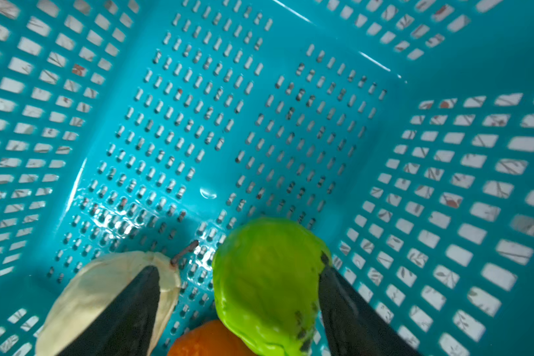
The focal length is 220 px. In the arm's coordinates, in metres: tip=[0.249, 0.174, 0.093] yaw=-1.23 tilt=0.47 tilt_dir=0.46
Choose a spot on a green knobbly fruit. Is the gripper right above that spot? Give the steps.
Green knobbly fruit: at (264, 279)
Going straight down, the gripper lands at: (242, 222)
Offset right in the image ≈ 0.012 m
Offset up in the image ≈ -0.008 m
Image right, in the arm's axes = (cos(yaw), sin(yaw)) = (cos(-1.23), sin(-1.23)) = (0.334, -0.942)
Image up, in the arm's axes = (-sin(yaw), cos(yaw)) = (0.942, 0.334)
Move = offset right × image right + offset up × image up = 0.012 × (0.334, -0.942) + (-0.008) × (0.942, 0.334) = (-0.004, -0.014) m
New position = tip + move = (0.249, 0.174) + (-0.004, -0.014) = (0.245, 0.160) m
Distance to move = √((-0.004)² + (-0.014)²) = 0.015 m
Lined up (within 0.02 m)? 0.015 < 0.02, so yes
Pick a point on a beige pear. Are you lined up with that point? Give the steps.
Beige pear: at (97, 290)
Going straight down, the gripper lands at: (242, 222)
Offset right in the image ≈ -0.081 m
Offset up in the image ≈ -0.023 m
Image right, in the arm's axes = (cos(yaw), sin(yaw)) = (cos(-1.23), sin(-1.23)) = (0.334, -0.942)
Image up, in the arm's axes = (-sin(yaw), cos(yaw)) = (0.942, 0.334)
Move = offset right × image right + offset up × image up = -0.081 × (0.334, -0.942) + (-0.023) × (0.942, 0.334) = (-0.049, 0.069) m
New position = tip + move = (0.249, 0.174) + (-0.049, 0.069) = (0.200, 0.243) m
Distance to move = √((-0.049)² + 0.069²) = 0.085 m
Lined up (within 0.02 m)? 0.085 ≥ 0.02, so no
